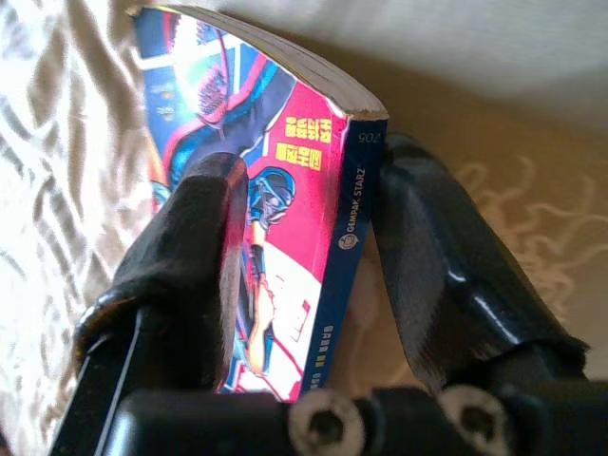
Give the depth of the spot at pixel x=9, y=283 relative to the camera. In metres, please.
Estimated at 0.426 metres.
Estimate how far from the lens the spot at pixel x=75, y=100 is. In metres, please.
That's 0.257 metres.
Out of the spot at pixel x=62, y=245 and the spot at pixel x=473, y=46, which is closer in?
The spot at pixel x=473, y=46.
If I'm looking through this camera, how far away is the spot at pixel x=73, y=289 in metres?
Its depth is about 0.322 metres.
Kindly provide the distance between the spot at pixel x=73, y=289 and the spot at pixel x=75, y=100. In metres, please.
About 0.159 metres, straight-line.
